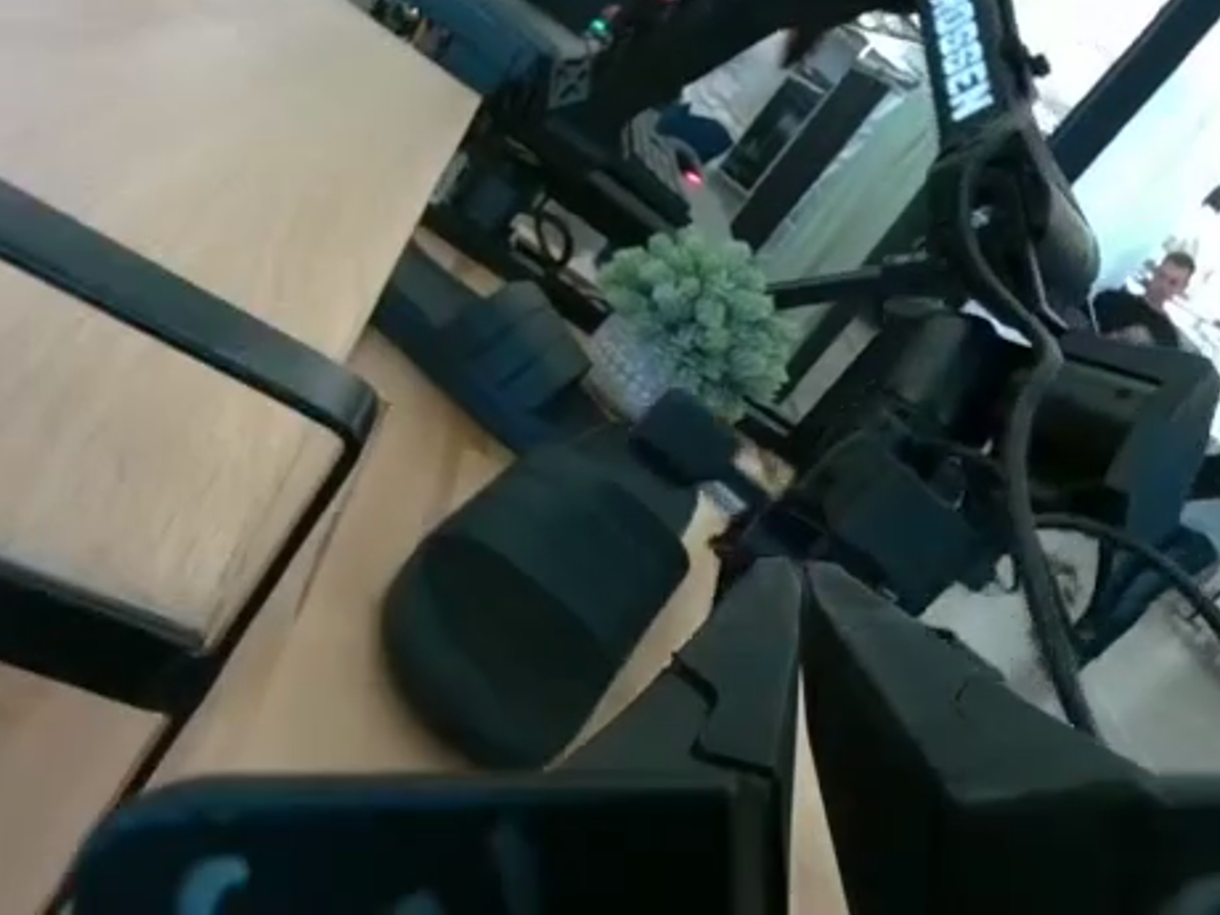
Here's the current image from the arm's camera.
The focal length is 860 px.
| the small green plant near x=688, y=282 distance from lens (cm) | 58 |
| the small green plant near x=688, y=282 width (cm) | 9 |
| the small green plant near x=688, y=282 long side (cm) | 13 |
